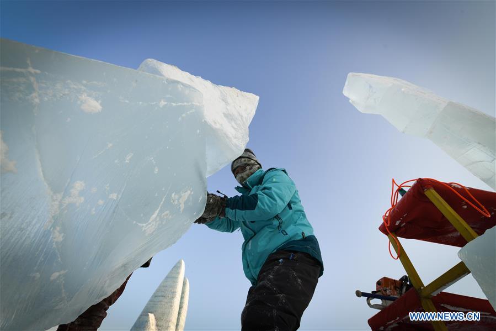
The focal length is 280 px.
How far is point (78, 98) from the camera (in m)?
1.058
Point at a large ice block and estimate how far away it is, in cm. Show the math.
Position in the image: (216, 113)
Edges: (151, 58), (244, 149)
Apparent size = sqrt((244 - 151)**2 + (149 - 58)**2) = 130 px
True size ~ 72.9 cm
Distance from the camera = focal length * true size / apparent size = 280 * 72.9 / 130 = 157.0 cm
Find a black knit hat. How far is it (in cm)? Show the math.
Position in the image: (247, 156)
Edges: (230, 163), (254, 154)
Apparent size = sqrt((254 - 230)**2 + (163 - 154)**2) = 26 px
True size ~ 21.3 cm
Distance from the camera = focal length * true size / apparent size = 280 * 21.3 / 26 = 229.4 cm
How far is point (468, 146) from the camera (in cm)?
167.6
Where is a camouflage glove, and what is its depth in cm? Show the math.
Position in the image: (212, 208)
Edges: (201, 223), (222, 196)
Apparent size = sqrt((222 - 201)**2 + (223 - 196)**2) = 34 px
True size ~ 20.7 cm
Distance from the camera = focal length * true size / apparent size = 280 * 20.7 / 34 = 170.5 cm
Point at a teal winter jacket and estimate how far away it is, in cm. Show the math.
Position in the image: (265, 217)
Edges: (245, 274), (282, 169)
Apparent size = sqrt((282 - 245)**2 + (274 - 169)**2) = 111 px
True size ~ 65.8 cm
Distance from the camera = focal length * true size / apparent size = 280 * 65.8 / 111 = 166.0 cm
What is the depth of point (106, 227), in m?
1.089
